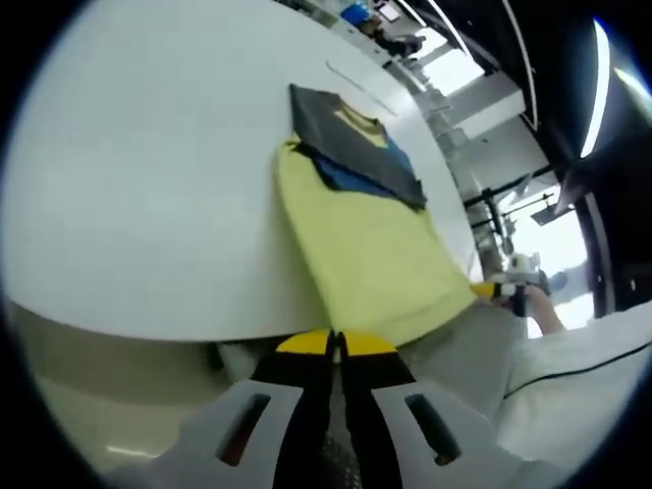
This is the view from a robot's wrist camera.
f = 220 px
[INFO] the yellow garment located at (x=367, y=250) distance from lens: 26 centimetres.
[INFO] lens-to-pixel (x=184, y=180) distance: 15 centimetres.
[INFO] depth of pixel (x=239, y=325): 15 centimetres.
[INFO] true distance pixel (x=376, y=354) to the yellow garment located at (x=367, y=250): 18 centimetres.
[INFO] farther object (pixel (x=357, y=194) | pixel (x=376, y=354)): Pixel (x=357, y=194).
